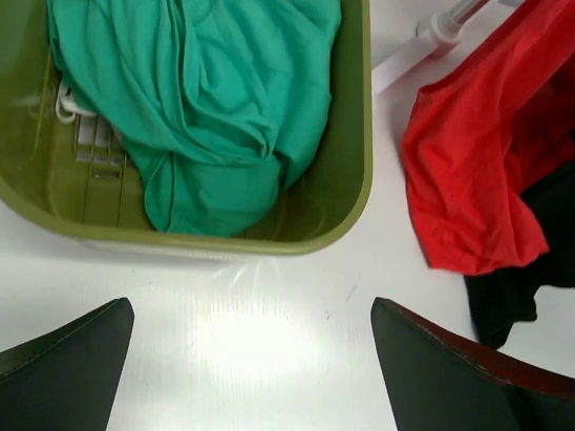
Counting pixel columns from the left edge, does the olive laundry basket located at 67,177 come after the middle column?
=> no
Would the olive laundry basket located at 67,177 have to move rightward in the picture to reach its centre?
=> yes
